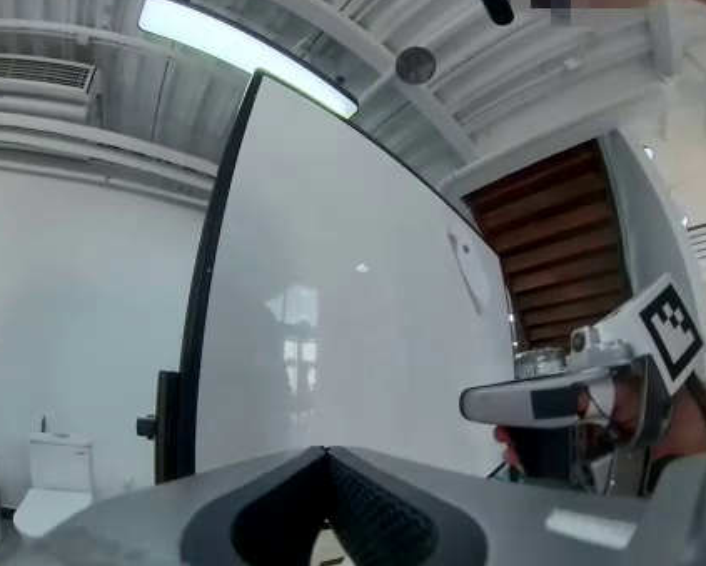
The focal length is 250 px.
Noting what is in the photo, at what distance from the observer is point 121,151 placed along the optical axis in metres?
1.175

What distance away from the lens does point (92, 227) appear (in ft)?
4.017

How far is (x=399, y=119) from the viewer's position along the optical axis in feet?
5.351

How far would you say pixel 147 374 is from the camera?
1.285 meters

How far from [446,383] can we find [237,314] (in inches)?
19.08

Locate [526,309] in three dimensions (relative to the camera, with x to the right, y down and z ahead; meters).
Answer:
(2.033, 0.263, 2.707)

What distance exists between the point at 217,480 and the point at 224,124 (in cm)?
210.1

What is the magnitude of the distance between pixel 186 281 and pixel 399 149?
1910 mm

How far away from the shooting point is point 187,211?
5.748ft

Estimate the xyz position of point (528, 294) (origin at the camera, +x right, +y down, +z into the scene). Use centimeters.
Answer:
(196.3, 8.7, 260.0)

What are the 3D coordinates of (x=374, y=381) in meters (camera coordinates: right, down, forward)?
(0.038, 0.157, 0.387)

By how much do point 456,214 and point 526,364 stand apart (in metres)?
1.920

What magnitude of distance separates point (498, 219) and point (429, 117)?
47.57 inches

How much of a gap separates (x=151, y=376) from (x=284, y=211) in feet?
5.670

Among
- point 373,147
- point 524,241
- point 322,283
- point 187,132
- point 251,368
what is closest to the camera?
point 251,368

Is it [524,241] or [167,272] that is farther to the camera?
[524,241]

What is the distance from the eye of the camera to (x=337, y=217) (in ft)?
1.407

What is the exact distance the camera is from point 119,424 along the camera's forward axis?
1.046 meters

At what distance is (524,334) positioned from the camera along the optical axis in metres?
2.856

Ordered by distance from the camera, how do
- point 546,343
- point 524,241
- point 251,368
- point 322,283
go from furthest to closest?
point 546,343
point 524,241
point 322,283
point 251,368

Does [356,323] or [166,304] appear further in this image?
[166,304]

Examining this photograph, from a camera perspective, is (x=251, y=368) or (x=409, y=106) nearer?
(x=251, y=368)

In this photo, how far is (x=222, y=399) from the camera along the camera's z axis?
8.80 inches
